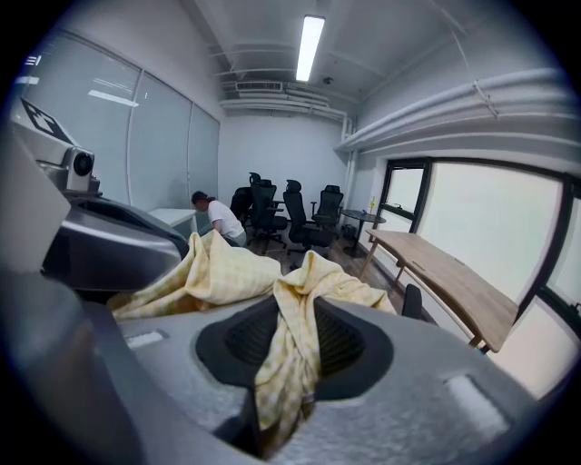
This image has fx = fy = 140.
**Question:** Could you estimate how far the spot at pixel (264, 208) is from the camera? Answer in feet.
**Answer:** 7.1 ft

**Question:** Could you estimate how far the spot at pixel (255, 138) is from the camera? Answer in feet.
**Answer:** 9.6 ft

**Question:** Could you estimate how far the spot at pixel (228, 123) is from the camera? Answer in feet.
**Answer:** 8.9 ft

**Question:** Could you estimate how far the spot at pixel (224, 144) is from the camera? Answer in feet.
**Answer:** 9.4 ft

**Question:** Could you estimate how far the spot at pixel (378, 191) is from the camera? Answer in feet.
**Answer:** 8.2 ft

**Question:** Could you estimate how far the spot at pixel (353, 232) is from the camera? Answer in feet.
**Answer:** 10.3 ft

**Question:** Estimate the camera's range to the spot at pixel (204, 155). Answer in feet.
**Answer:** 7.7 ft

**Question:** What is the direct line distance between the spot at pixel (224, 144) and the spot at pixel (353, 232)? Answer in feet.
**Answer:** 12.5 ft

